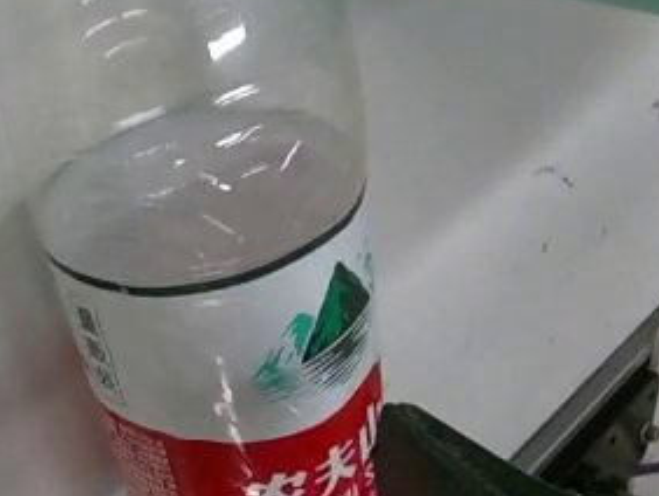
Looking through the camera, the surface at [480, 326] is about 363 millimeters away.
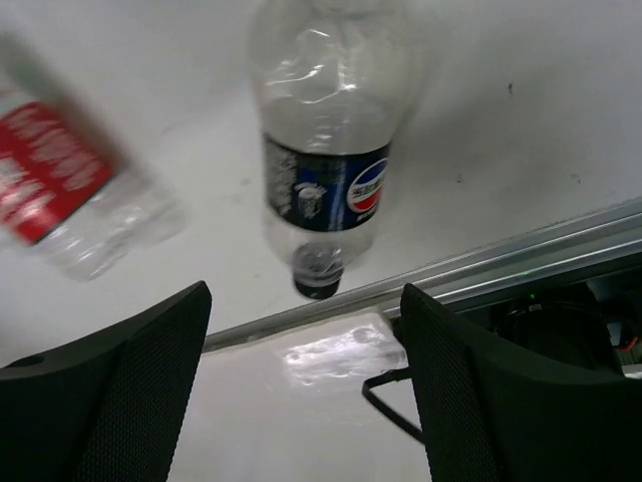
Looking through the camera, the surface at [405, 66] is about 174 millimeters away.
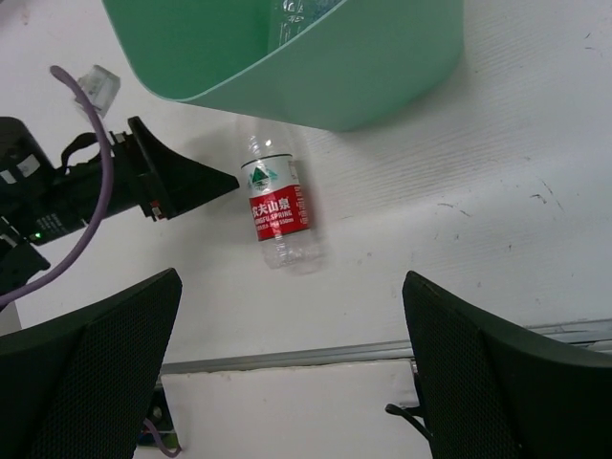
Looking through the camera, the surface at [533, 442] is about 67 millimeters away.
